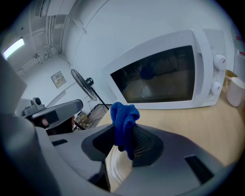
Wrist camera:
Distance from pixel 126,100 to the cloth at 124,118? 19.1 cm.
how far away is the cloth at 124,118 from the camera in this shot 9.8 cm.
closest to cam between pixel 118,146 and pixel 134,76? Pixel 118,146.
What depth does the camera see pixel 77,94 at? 222.2 cm.
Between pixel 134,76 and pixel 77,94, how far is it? 293.8 cm.
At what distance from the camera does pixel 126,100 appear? 28.8 cm.
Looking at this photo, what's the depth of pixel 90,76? 161.5 cm.
